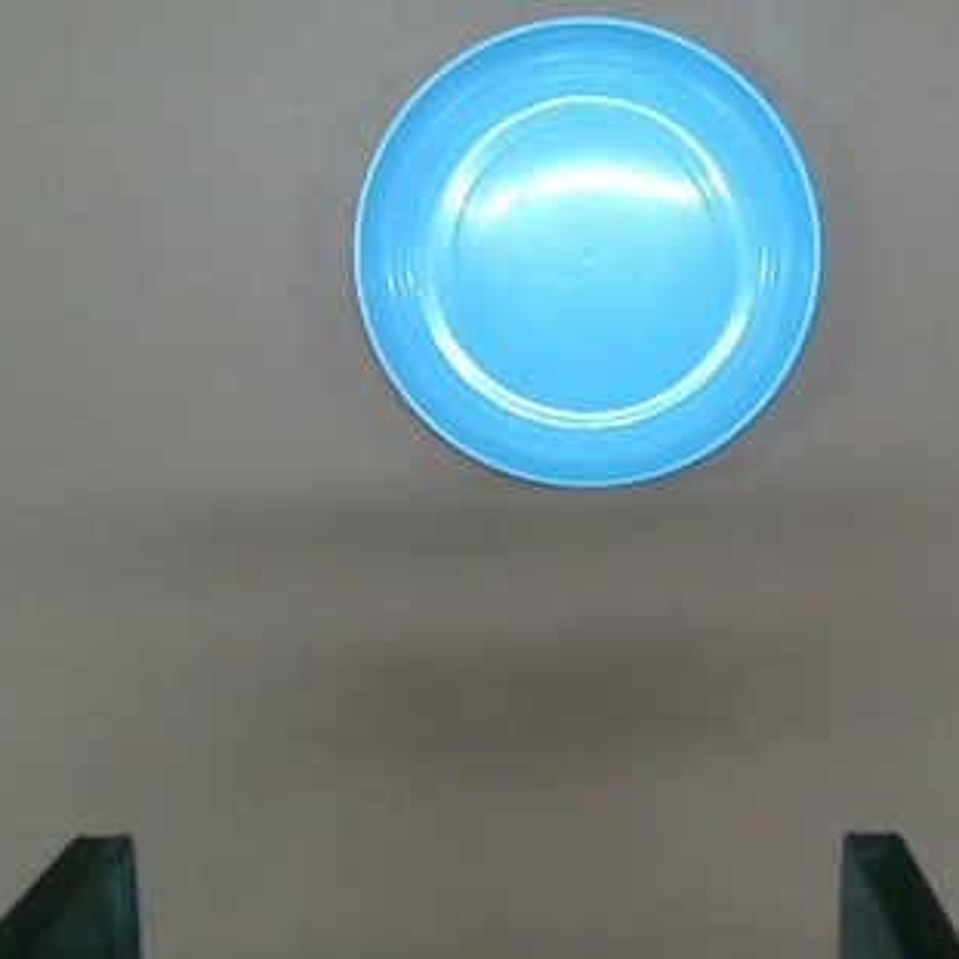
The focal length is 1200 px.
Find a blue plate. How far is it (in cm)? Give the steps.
Location: (590, 211)
Edges: (587, 20), (587, 485)
Apparent span = 485 − 20 = 465 px
Real span ≈ 19.8 cm
Depth = focal length × real span / apparent span = 1200 × 19.8 / 465 = 51.1 cm
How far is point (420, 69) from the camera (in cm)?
52.0
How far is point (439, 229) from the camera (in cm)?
51.8
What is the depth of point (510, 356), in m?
0.53
